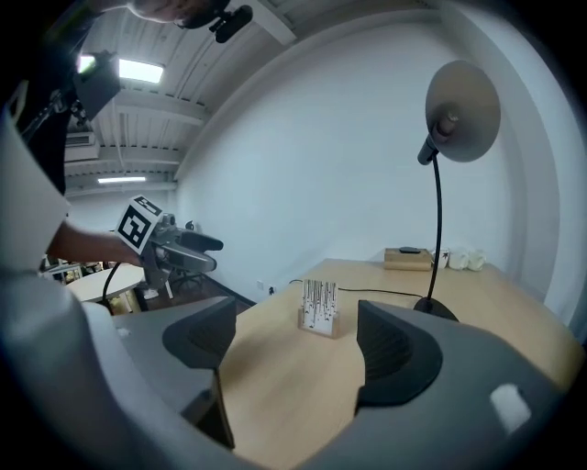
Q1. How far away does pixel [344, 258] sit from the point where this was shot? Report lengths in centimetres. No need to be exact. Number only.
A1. 85

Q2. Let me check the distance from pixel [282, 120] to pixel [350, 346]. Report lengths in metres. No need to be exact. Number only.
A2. 1.40

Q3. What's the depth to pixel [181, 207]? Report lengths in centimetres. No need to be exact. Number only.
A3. 337

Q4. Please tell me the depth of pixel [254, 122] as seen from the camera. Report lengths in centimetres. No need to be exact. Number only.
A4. 115

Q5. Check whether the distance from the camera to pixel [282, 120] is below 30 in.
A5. no

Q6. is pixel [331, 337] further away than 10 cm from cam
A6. yes

